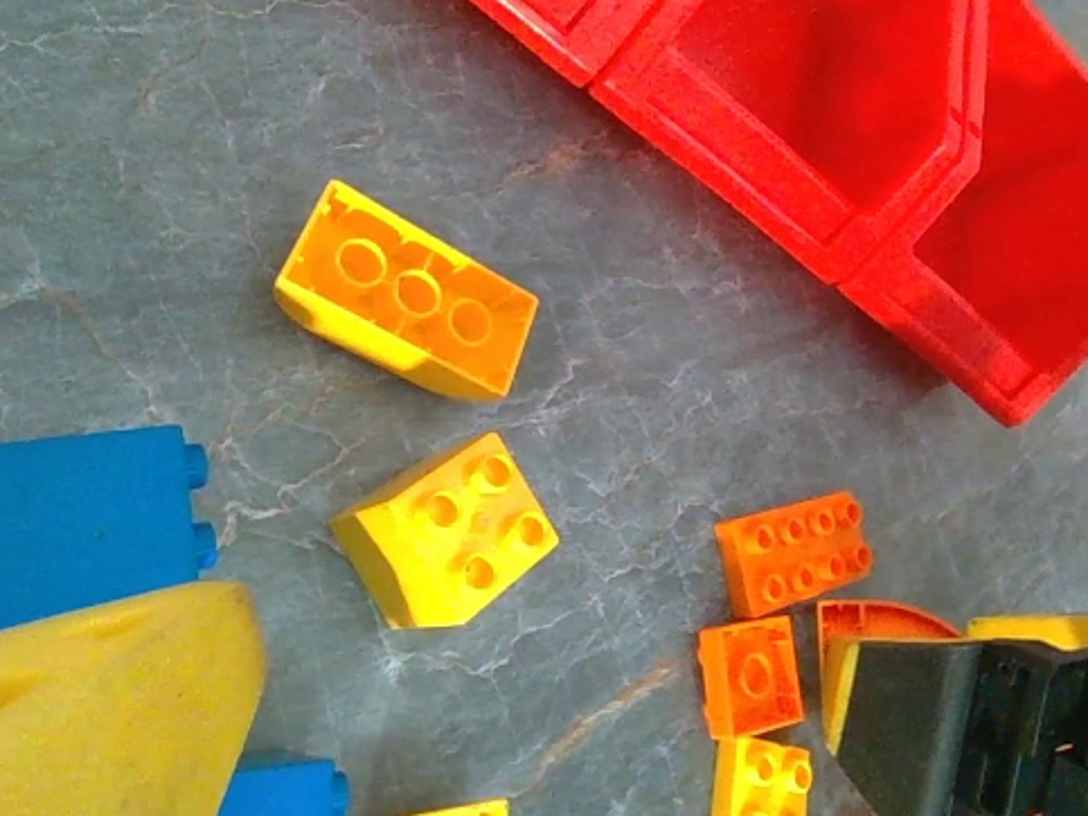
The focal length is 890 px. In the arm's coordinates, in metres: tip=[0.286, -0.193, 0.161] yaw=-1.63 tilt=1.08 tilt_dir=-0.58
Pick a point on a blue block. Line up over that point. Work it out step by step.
Blue block: at (79, 519)
Spot straight below the gripper: (239, 662)
Offset right in the image ≈ -0.040 m
Offset up in the image ≈ 0.023 m
Image right, in the arm's axes = (cos(yaw), sin(yaw)) = (cos(-1.63), sin(-1.63)) = (-0.059, -0.998)
Image up, in the arm's axes = (-sin(yaw), cos(yaw)) = (0.998, -0.059)
Move = offset right × image right + offset up × image up = -0.040 × (-0.059, -0.998) + 0.023 × (0.998, -0.059) = (0.025, 0.039) m
Target = tip + move = (0.286, -0.193) + (0.025, 0.039) = (0.311, -0.154) m
Length of the move = √(0.025² + 0.039²) = 0.046 m
Lined up before moving (within 0.02 m)? 0.046 ≥ 0.02, so no
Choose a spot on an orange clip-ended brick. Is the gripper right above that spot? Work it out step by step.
Orange clip-ended brick: at (789, 553)
Spot straight below the gripper: (239, 662)
Offset right in the image ≈ 0.168 m
Offset up in the image ≈ 0.037 m
Image right, in the arm's axes = (cos(yaw), sin(yaw)) = (cos(-1.63), sin(-1.63)) = (-0.059, -0.998)
Image up, in the arm's axes = (-sin(yaw), cos(yaw)) = (0.998, -0.059)
Move = offset right × image right + offset up × image up = 0.168 × (-0.059, -0.998) + 0.037 × (0.998, -0.059) = (0.027, -0.170) m
Target = tip + move = (0.286, -0.193) + (0.027, -0.170) = (0.313, -0.363) m
Length of the move = √(0.027² + (-0.170)²) = 0.172 m
Lined up (within 0.02 m)? 0.172 ≥ 0.02, so no
